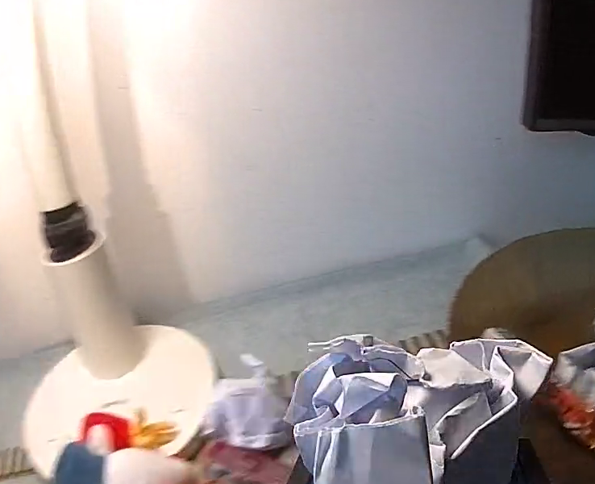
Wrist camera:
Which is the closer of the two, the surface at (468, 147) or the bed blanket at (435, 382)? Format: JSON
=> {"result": null}
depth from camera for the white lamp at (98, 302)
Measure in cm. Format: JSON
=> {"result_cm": 31.7}
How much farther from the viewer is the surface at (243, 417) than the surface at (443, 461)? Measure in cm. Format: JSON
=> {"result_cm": 19.6}
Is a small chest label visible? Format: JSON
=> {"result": false}
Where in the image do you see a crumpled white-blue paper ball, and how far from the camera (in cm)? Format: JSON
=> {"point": [405, 448], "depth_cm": 7.9}
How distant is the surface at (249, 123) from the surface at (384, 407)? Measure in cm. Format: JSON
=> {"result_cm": 30.8}
